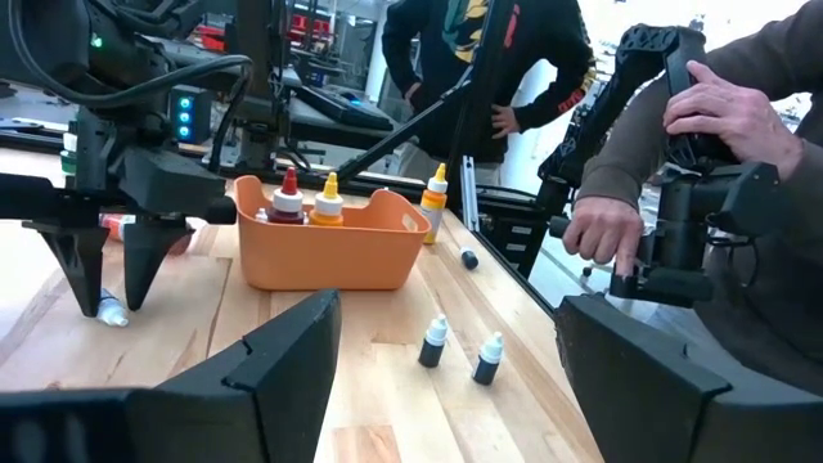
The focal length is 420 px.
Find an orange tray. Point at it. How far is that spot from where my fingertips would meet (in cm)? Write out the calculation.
Where the fingertips would meet: pixel (453, 307), depth ≈ 11.0 cm
Orange tray: pixel (355, 256), depth ≈ 44.1 cm
Forward = object depth − fingertip depth = 44.1 − 11.0 = 33.1 cm
Right of the fingertips ≈ -7.3 cm
Down from the fingertips ≈ 0.4 cm
Total distance = √(forward² + right² + down²) = √(33.1² + (-7.3)² + 0.4²) = 33.9 cm
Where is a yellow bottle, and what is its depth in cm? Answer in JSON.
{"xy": [432, 205], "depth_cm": 65.6}
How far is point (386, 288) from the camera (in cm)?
47.8
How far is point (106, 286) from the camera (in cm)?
38.1
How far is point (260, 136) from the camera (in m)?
0.720
